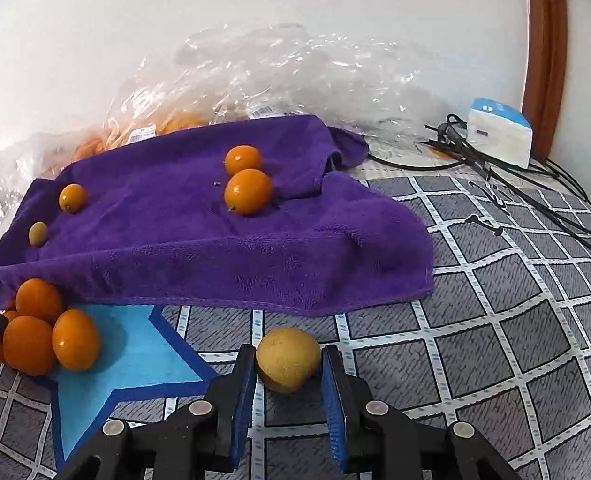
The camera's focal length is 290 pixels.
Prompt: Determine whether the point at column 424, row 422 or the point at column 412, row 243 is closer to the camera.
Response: Between the point at column 424, row 422 and the point at column 412, row 243, the one that comes first in depth is the point at column 424, row 422.

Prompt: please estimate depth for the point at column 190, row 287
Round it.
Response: The z-distance from the camera to the point at column 190, row 287 is 15cm.

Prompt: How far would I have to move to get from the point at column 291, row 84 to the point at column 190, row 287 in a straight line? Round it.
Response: The estimated distance from the point at column 190, row 287 to the point at column 291, row 84 is 29cm.

